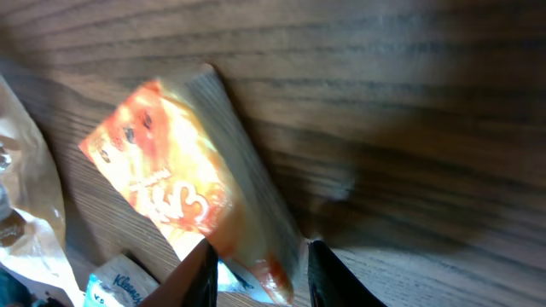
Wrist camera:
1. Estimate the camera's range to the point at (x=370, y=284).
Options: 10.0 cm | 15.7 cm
10.0 cm
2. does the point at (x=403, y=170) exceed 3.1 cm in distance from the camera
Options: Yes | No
Yes
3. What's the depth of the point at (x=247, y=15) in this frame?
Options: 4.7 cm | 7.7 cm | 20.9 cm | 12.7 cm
7.7 cm
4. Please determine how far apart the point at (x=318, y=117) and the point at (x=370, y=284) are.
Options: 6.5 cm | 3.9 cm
6.5 cm
